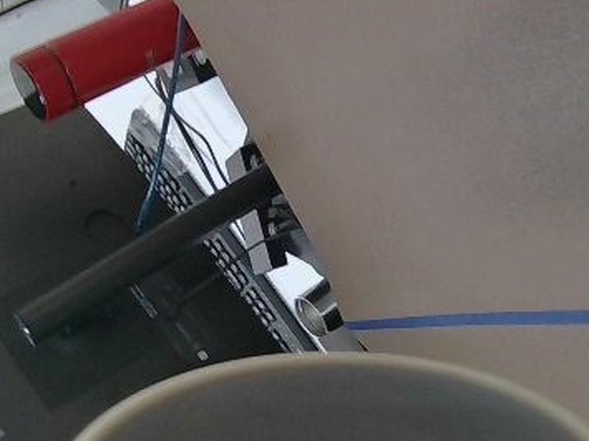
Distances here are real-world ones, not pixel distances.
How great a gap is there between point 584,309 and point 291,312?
58.8 centimetres

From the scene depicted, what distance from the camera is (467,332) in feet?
1.833

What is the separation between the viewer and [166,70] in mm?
877

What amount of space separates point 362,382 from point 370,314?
0.506 meters

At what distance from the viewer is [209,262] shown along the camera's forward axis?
79.0 cm

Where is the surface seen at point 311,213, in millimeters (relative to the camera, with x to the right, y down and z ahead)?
(14, -6, 645)

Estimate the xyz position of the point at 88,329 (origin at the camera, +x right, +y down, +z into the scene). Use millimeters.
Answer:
(-195, 103, 717)

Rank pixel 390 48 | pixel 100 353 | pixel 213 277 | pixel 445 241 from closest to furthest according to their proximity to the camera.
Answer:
pixel 390 48 → pixel 445 241 → pixel 100 353 → pixel 213 277

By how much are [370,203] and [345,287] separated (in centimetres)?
11.4

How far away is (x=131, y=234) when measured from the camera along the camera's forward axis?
781 millimetres

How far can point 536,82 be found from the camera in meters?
0.407

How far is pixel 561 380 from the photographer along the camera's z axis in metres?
0.506

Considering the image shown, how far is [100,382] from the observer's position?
0.694 metres

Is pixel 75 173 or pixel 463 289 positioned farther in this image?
pixel 75 173

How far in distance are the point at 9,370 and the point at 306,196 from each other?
311 millimetres

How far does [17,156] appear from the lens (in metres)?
0.796

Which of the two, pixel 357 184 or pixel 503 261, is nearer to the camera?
pixel 503 261

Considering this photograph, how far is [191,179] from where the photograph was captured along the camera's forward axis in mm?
1029

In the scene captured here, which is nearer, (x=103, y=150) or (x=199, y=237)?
(x=199, y=237)

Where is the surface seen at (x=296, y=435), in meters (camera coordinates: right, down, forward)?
(0.000, 0.041, 0.145)

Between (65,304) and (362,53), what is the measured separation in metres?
0.328

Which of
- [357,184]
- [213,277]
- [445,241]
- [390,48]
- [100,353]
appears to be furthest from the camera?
[213,277]

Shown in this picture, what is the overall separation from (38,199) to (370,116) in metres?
0.404
